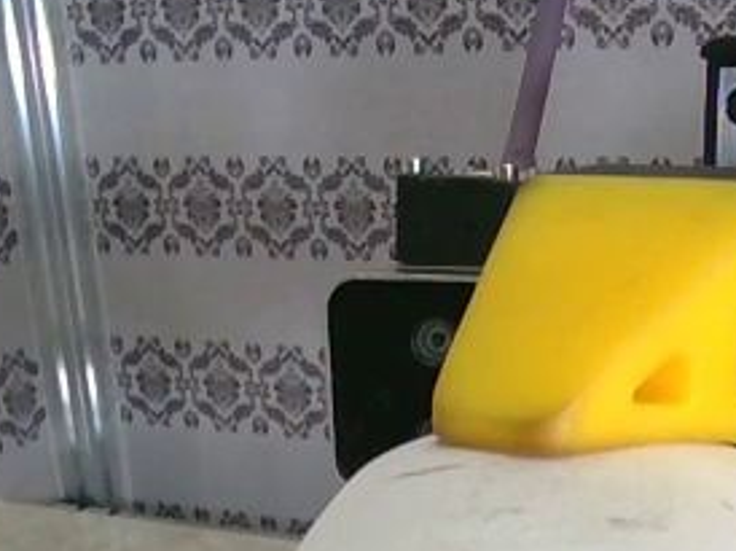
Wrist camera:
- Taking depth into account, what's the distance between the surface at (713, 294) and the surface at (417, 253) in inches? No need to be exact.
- From the surface at (713, 294) to the surface at (417, 253) it is 4 inches.
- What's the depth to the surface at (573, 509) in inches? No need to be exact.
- The depth of the surface at (573, 509) is 3 inches.
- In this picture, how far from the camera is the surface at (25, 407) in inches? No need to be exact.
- As far as I can tell, the surface at (25, 407) is 32 inches from the camera.
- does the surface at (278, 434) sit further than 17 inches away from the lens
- yep
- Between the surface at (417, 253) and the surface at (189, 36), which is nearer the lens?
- Of the surface at (189, 36) and the surface at (417, 253), the shallower in depth is the surface at (417, 253).
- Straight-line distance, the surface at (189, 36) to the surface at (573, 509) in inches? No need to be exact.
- A straight line from the surface at (189, 36) to the surface at (573, 509) would be 28 inches long.
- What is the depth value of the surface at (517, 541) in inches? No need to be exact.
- Along the camera's viewing axis, the surface at (517, 541) is 3 inches out.
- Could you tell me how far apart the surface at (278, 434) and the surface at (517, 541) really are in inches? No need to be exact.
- Measured in 3D, the distance from the surface at (278, 434) to the surface at (517, 541) is 29 inches.
